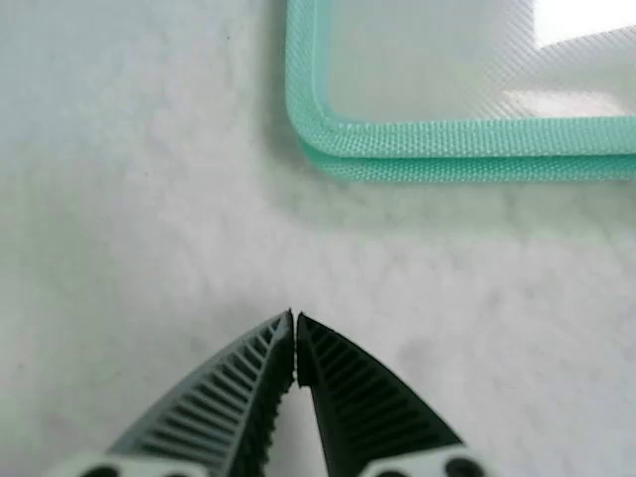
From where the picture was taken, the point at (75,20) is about 0.180 m away.
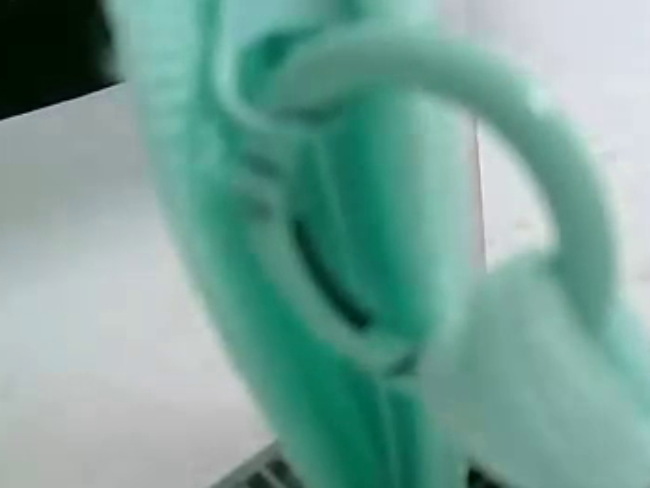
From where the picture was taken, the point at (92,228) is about 0.383 m away.
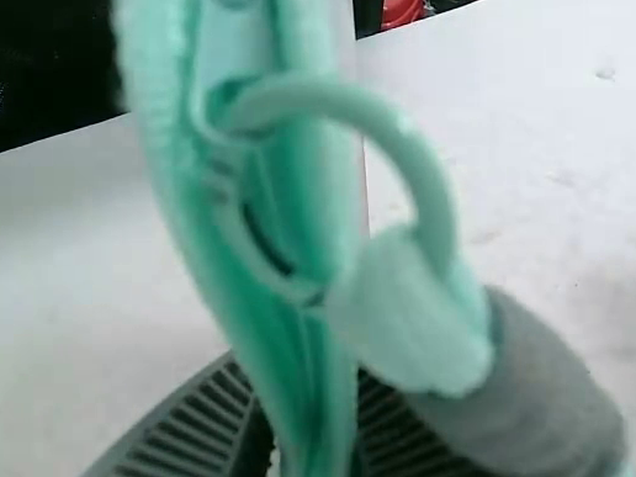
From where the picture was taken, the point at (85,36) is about 0.473 m away.
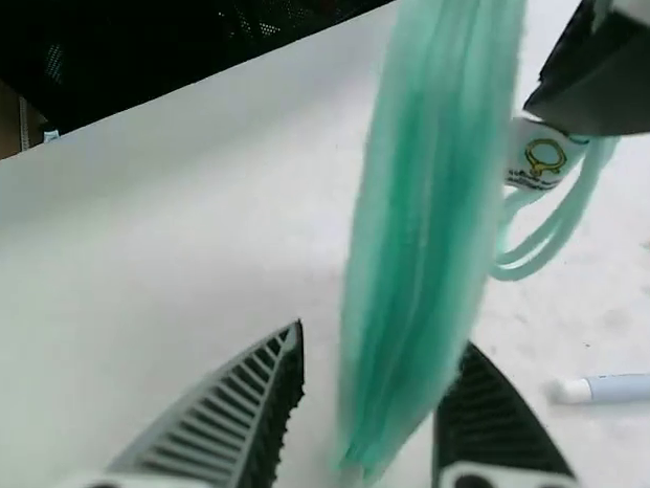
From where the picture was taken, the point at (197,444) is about 0.087 m away.
